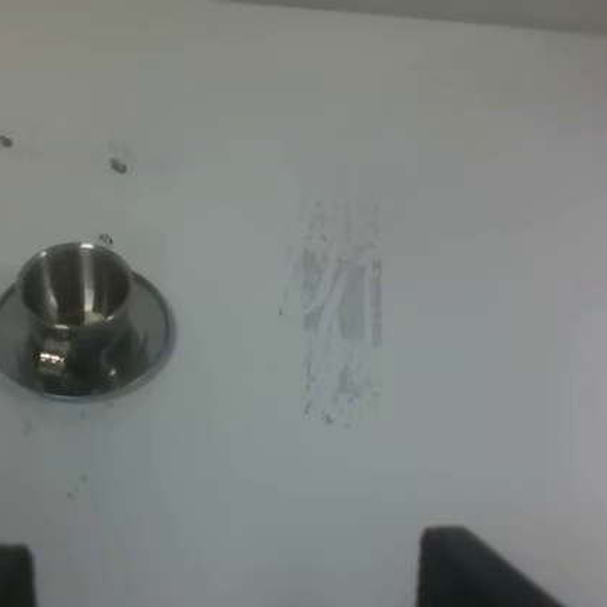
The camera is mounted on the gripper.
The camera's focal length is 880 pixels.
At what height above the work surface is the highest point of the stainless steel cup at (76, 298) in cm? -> About 4.7 centimeters.
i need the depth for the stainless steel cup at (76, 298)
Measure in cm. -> About 45.7 centimeters.
